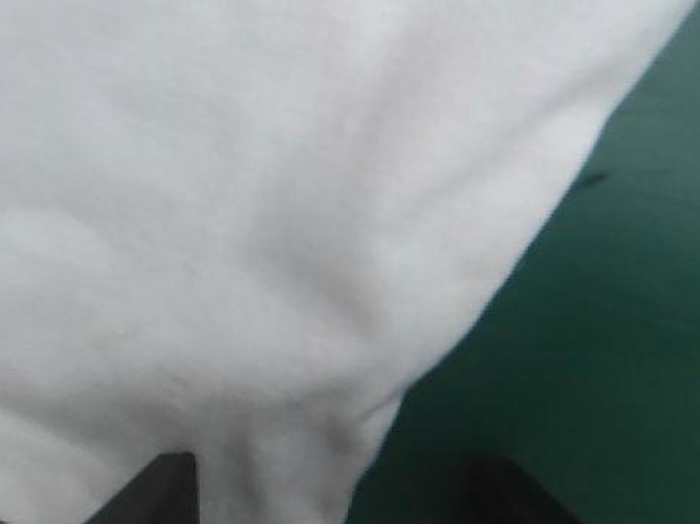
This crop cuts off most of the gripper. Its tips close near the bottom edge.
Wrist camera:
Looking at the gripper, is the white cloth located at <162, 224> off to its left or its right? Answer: left
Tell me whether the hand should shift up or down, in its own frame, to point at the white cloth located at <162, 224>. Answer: up
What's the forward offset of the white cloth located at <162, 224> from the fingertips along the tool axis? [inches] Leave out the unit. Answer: 0.3
